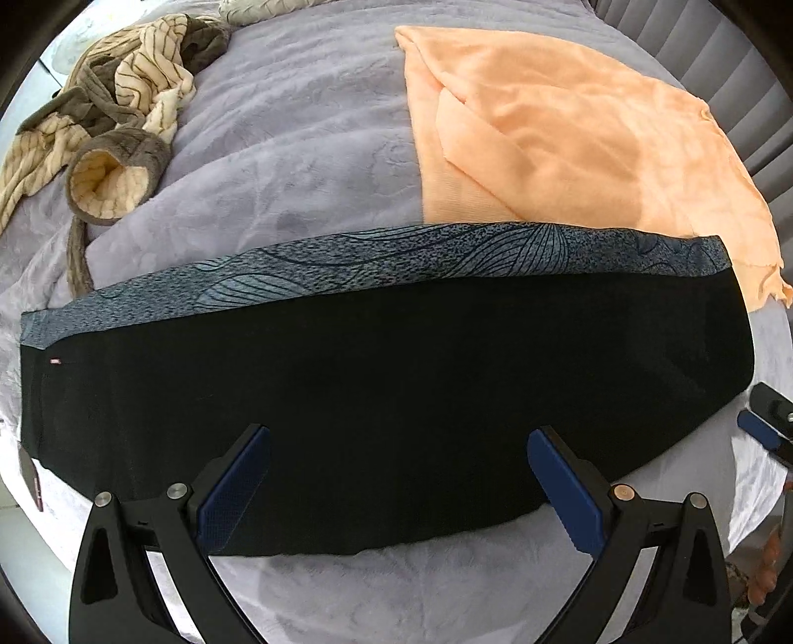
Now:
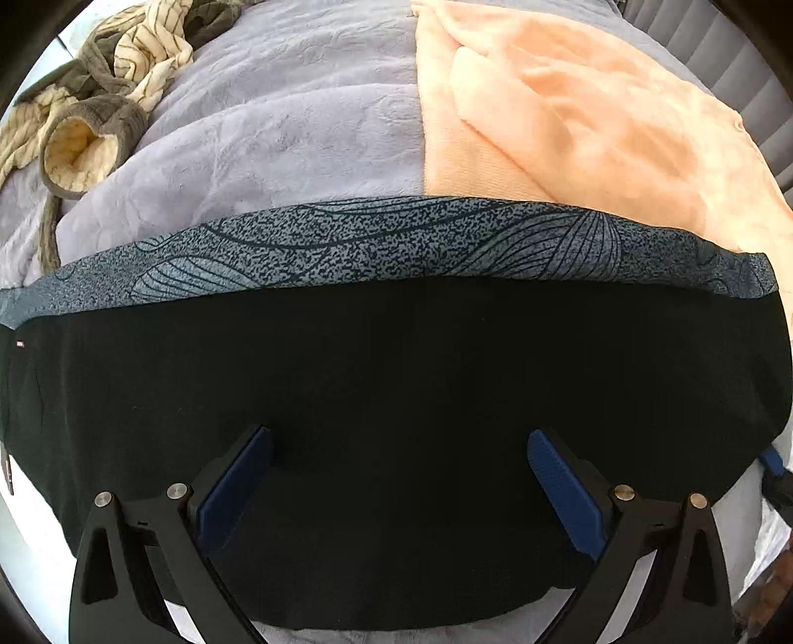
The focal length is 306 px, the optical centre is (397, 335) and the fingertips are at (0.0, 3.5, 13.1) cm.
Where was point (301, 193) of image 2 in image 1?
[330, 222]
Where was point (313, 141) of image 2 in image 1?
[337, 182]
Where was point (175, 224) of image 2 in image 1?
[223, 248]
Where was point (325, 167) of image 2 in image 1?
[348, 202]
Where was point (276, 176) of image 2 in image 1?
[310, 209]
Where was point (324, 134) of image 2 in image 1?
[345, 177]
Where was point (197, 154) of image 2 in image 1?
[238, 190]
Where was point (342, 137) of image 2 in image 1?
[359, 179]
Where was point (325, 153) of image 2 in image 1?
[347, 191]
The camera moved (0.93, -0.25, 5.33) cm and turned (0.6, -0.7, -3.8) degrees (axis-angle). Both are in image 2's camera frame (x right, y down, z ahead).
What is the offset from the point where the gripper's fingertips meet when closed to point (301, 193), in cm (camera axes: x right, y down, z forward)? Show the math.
In image 1: (330, 222)
Lens distortion: too large to triangulate
Estimated depth ~ 13.9 cm
Right of the camera ~ -5.0 cm
Down from the camera ~ -7.3 cm
Offset = (right, down, depth) - fingertips = (-5.0, -7.3, 13.9) - (0.0, 3.5, 13.1) = (-5.0, -10.8, 0.8) cm
Between the fingers? no
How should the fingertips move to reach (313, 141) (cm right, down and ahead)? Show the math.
In image 1: (337, 182)
Lens distortion: too large to triangulate
Estimated depth ~ 13.8 cm
Right of the camera ~ -4.6 cm
Down from the camera ~ -10.6 cm
Offset = (right, down, depth) - fingertips = (-4.6, -10.6, 13.8) - (0.0, 3.5, 13.1) = (-4.6, -14.1, 0.7) cm
Between the fingers? no
